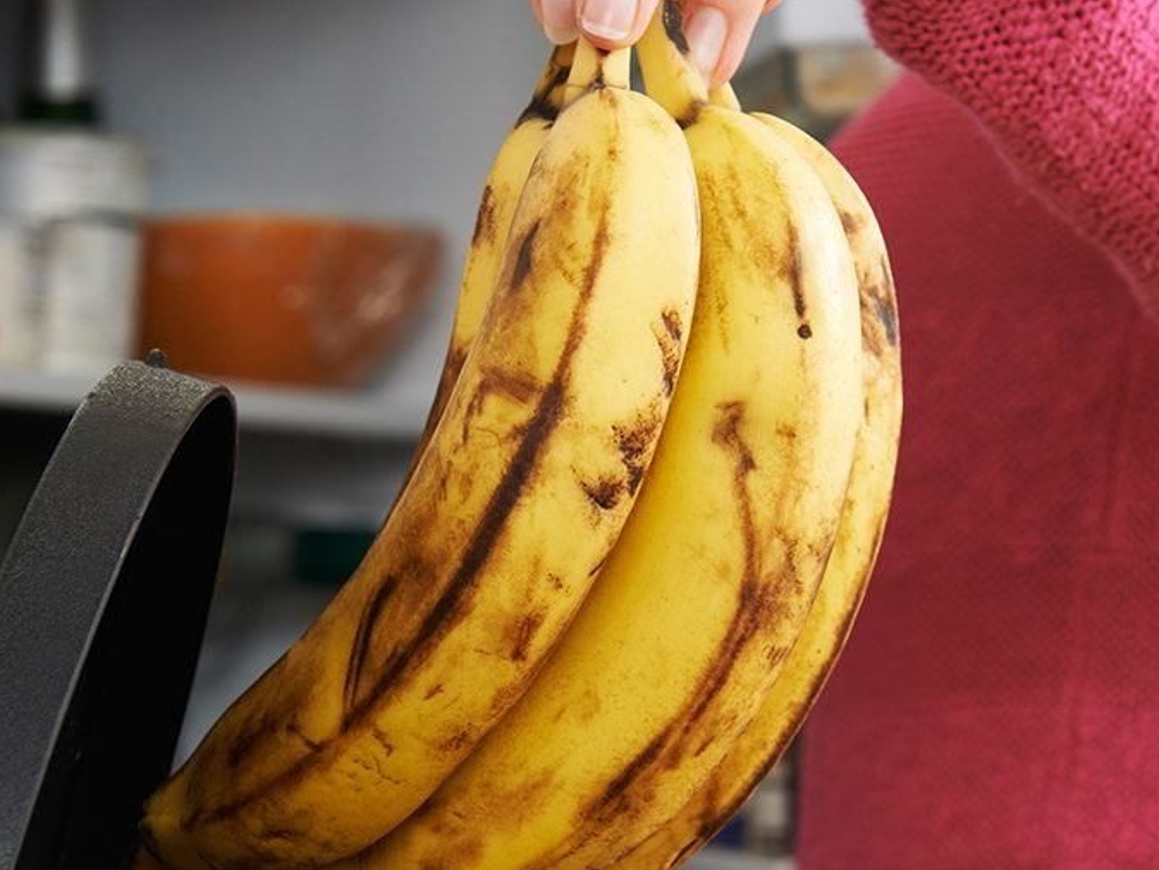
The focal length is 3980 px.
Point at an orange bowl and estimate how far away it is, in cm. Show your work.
Position in the image: (281, 294)
Opposite edges: (138, 300), (429, 289)
Span in the image = sqrt((429 - 138)^2 + (300 - 289)^2) = 291 px
Physical span: about 17.0 cm
Distance from the camera = focal length * physical span / span in the image = 3980 * 17.0 / 291 = 232.5 cm
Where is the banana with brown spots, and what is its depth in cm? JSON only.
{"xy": [666, 568], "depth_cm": 81.9}
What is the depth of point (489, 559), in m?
0.795
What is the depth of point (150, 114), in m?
2.550
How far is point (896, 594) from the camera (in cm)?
126.3
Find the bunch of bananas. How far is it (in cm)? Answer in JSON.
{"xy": [573, 547], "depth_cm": 79.4}
